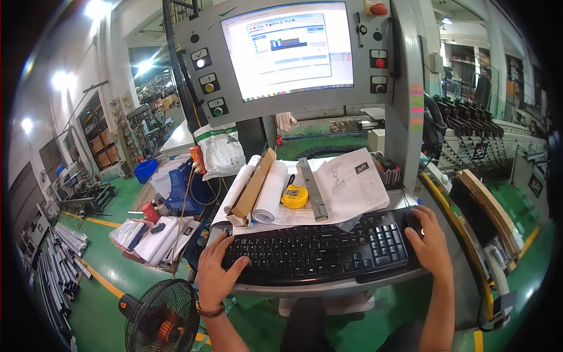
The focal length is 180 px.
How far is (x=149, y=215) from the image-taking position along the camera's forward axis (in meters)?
0.915

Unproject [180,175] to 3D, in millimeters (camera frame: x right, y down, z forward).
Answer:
(-593, -12, 894)

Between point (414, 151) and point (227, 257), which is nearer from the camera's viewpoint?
point (227, 257)

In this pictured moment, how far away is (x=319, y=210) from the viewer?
1.357ft

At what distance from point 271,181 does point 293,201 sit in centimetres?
8.5

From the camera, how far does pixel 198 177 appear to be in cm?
111.3

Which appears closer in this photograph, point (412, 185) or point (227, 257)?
point (227, 257)

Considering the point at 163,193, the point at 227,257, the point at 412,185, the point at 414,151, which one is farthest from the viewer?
the point at 163,193

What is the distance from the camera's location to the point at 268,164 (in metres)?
0.572

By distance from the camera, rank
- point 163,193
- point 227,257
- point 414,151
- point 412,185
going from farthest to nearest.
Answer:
point 163,193, point 412,185, point 414,151, point 227,257

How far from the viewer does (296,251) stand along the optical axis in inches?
14.30

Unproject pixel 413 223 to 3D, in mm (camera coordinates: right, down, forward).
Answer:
(294, 106, 333)

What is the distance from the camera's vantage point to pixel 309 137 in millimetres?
3969

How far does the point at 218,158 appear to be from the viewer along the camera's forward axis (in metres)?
0.778

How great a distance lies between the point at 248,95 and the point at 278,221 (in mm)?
374

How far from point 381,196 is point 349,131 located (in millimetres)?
4077

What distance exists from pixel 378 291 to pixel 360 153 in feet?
4.047

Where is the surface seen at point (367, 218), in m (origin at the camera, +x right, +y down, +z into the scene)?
(0.195, 0.097, 0.394)

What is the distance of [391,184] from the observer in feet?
1.638

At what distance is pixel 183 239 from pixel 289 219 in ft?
2.346

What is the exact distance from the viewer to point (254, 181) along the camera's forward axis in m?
0.471

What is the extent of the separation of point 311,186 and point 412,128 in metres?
0.353
